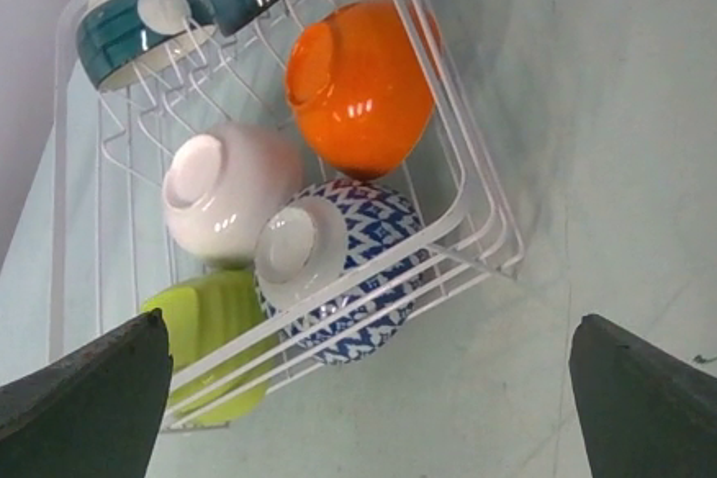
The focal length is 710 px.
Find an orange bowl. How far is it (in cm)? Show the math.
Pixel: (352, 81)
Endpoints: (327, 18), (390, 171)
Span in pixels = sqrt((390 - 327)^2 + (171 - 18)^2) = 165 px
Actual span: about 9.7 cm
Distance = focal length * actual span / span in pixels = 710 * 9.7 / 165 = 41.7 cm
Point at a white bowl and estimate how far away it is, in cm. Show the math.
Pixel: (233, 180)
Endpoints: (185, 247), (267, 127)
Span in pixels = sqrt((267 - 185)^2 + (247 - 127)^2) = 145 px
Actual span: about 10.0 cm
Distance = focal length * actual span / span in pixels = 710 * 10.0 / 145 = 49.0 cm
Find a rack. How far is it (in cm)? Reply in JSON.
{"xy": [117, 257], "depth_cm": 65.3}
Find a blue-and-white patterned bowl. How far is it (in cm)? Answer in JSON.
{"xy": [347, 220], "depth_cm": 39.7}
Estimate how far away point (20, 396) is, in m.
0.096
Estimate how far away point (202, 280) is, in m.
0.462
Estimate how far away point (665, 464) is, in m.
0.101
